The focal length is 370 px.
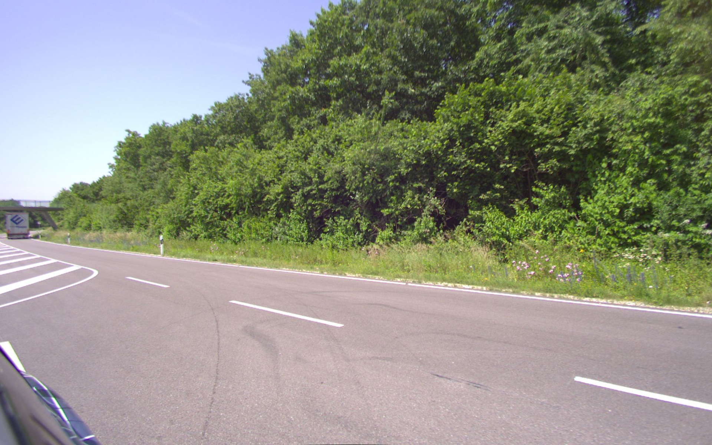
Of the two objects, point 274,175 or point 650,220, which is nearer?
point 650,220

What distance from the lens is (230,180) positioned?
77.8 feet

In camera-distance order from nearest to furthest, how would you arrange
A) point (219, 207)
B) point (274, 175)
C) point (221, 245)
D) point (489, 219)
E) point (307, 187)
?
point (489, 219) → point (307, 187) → point (221, 245) → point (274, 175) → point (219, 207)

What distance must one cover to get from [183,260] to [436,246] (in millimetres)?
12119

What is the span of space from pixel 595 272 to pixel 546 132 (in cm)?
449

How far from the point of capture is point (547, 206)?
1180cm

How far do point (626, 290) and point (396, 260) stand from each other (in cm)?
631

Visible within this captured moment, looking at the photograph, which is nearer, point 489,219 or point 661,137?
point 661,137

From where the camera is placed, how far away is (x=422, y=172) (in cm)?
1498

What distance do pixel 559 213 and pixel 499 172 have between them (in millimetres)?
2368

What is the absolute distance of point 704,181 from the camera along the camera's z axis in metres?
9.29

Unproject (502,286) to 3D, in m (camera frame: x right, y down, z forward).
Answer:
(3.65, 1.52, 8.87)

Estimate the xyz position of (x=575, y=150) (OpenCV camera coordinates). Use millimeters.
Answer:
(6662, -2046, 10963)

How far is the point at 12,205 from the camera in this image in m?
69.0

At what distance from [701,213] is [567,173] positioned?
181 inches

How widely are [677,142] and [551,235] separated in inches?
149

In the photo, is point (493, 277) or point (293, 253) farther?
point (293, 253)

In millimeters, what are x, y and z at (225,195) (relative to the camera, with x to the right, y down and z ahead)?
(-7993, -1622, 23700)

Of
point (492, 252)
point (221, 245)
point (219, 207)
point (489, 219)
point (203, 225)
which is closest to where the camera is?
point (492, 252)

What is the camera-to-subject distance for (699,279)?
762 centimetres

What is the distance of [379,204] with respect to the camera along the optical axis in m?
16.9

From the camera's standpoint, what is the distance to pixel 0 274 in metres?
12.8

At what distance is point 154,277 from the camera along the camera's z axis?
1155 centimetres
